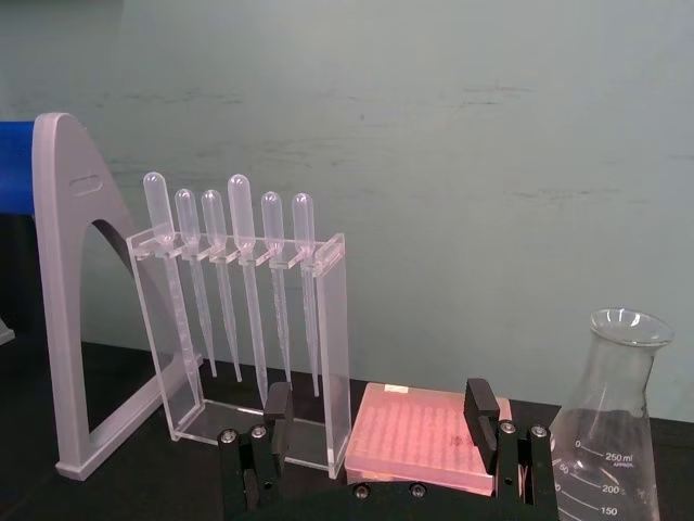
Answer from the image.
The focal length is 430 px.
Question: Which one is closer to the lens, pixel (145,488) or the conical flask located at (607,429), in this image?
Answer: The conical flask located at (607,429).

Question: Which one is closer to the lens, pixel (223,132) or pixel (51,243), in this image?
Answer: Pixel (51,243).

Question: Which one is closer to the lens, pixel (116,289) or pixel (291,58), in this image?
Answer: Pixel (291,58).

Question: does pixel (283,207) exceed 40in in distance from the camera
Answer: No.

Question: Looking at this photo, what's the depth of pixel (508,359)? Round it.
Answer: ~28in.

